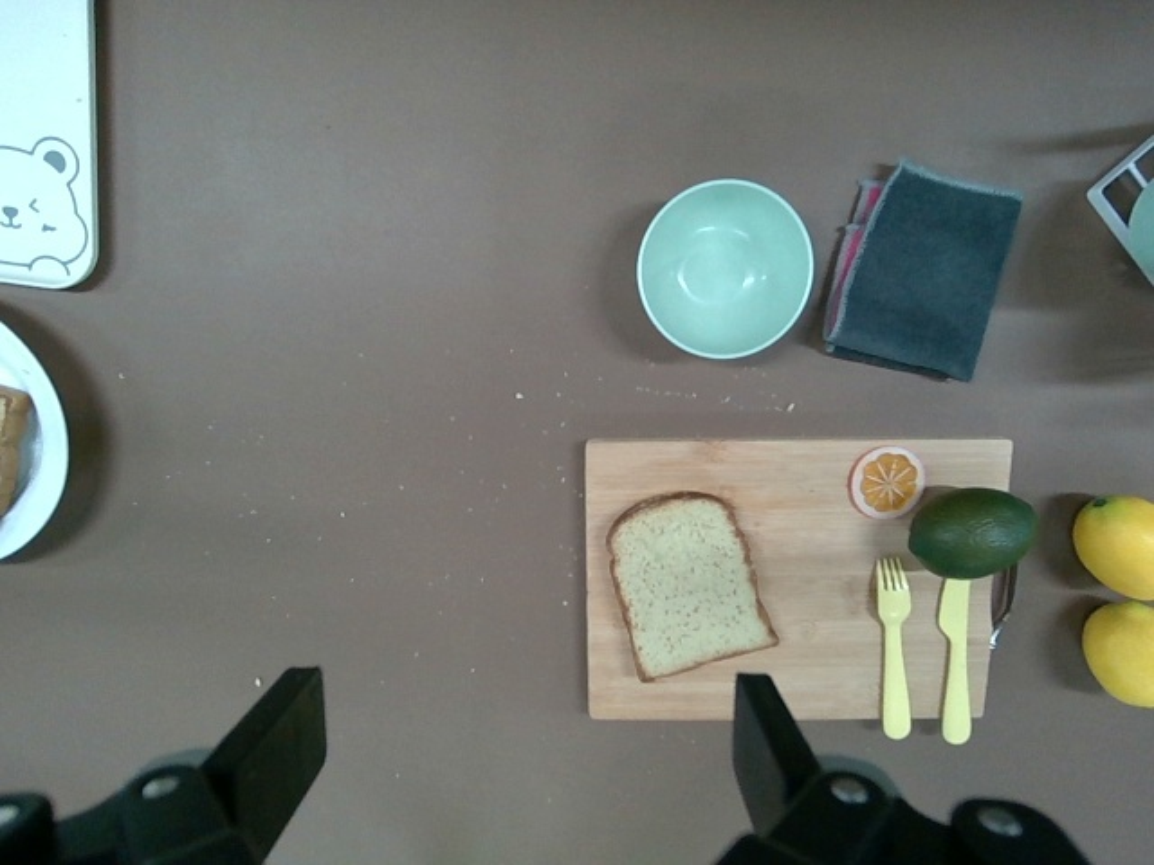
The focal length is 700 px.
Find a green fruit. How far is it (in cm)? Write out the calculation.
Location: (970, 532)
Opposite edges: (973, 489), (973, 577)
Size in pixels = 577 - 489 = 88 px
Physical size ≈ 6.3 cm
Distance = focal length · physical size / size in pixels = 700 · 6.3 / 88 = 50.1 cm
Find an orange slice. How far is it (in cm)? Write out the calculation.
Location: (888, 478)
Opposite edges: (850, 482), (924, 482)
Size in pixels = 924 - 850 = 74 px
Physical size ≈ 5.7 cm
Distance = focal length · physical size / size in pixels = 700 · 5.7 / 74 = 53.9 cm
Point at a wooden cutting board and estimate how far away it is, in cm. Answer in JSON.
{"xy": [815, 548], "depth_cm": 55.1}
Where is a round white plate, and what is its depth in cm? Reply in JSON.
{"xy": [42, 478], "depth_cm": 54.1}
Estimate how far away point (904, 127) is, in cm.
50.5
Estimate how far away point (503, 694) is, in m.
0.595
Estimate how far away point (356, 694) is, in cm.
59.8
